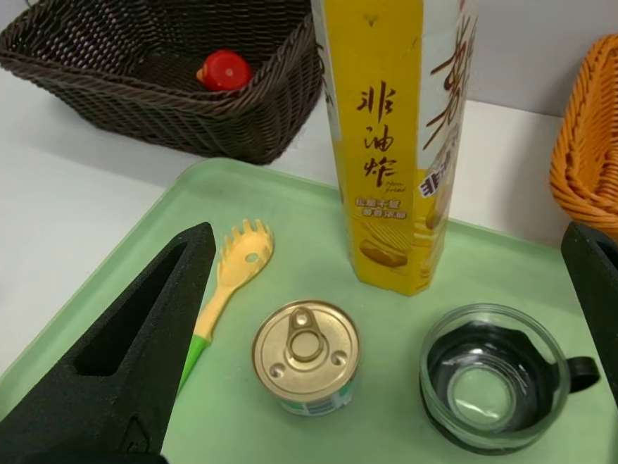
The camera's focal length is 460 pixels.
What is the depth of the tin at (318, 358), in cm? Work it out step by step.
Physical size: about 6.4 cm
Edge pixels: (253, 346), (356, 366)
Size in pixels = sqrt((356 - 253)^2 + (366 - 346)^2) = 105 px
Depth = focal length * physical size / size in pixels = 460 * 6.4 / 105 = 28.0 cm
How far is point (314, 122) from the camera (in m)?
0.457
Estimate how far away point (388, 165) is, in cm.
22.6
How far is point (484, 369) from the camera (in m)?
0.289
